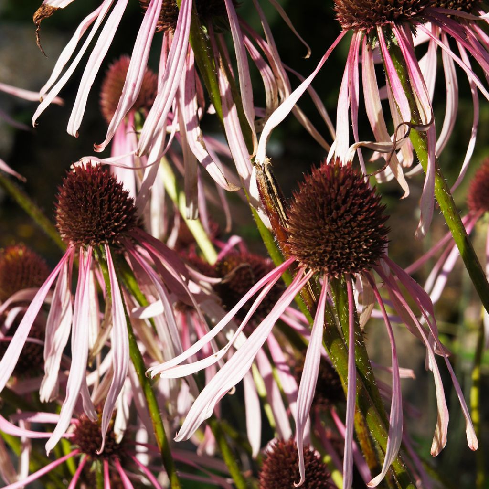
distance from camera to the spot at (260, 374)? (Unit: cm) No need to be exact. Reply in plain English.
The depth of the spot at (260, 374) is 36 centimeters.
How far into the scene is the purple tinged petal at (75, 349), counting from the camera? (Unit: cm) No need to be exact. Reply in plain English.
The camera sees the purple tinged petal at (75, 349) at a depth of 29 centimeters.
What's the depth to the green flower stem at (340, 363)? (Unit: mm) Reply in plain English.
The depth of the green flower stem at (340, 363) is 261 millimeters.
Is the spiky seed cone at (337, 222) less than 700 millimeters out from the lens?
yes
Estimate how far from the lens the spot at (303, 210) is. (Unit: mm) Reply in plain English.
The spot at (303, 210) lies at roughly 278 millimeters from the camera.
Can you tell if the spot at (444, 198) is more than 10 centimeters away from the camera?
yes
